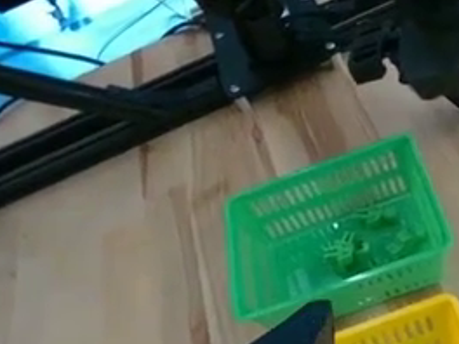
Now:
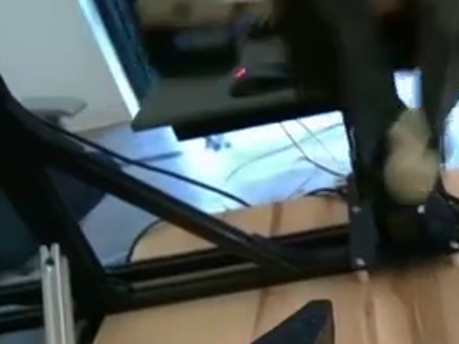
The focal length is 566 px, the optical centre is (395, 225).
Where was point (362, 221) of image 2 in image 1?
[228, 46]
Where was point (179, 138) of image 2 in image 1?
[1, 8]
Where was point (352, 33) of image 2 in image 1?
moved
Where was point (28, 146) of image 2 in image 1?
out of view
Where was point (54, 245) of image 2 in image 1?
out of view
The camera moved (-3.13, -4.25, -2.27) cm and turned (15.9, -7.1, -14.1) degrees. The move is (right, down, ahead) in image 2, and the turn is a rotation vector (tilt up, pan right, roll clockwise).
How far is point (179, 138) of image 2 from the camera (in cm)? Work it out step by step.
In image 1: (1, 8)
Lens distortion: too large to triangulate
Depth by eye ≈ 98.4 cm
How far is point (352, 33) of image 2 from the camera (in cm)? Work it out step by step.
In image 1: it moved, so can't triangulate
Depth by eye ≈ 16.3 cm
